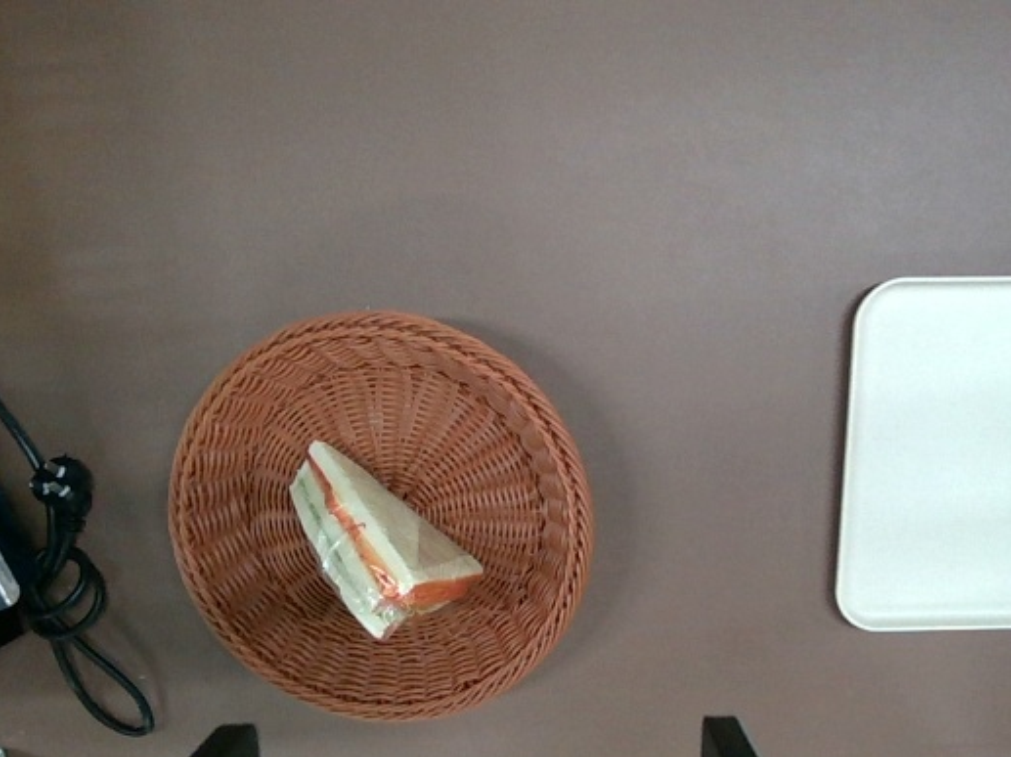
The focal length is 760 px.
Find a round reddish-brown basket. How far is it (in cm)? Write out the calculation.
Location: (480, 392)
Endpoints: (169, 516), (591, 516)
Apparent size = 591 − 169 = 422 px
True size ≈ 29.0 cm
Distance = focal length × true size ÷ apparent size = 760 × 29.0 ÷ 422 = 52.2 cm
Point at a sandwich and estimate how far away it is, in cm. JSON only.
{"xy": [376, 546], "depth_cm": 47.2}
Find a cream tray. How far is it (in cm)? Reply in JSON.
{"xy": [967, 491], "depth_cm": 56.2}
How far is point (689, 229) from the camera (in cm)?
52.2
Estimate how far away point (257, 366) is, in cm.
49.9
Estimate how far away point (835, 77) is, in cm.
50.0
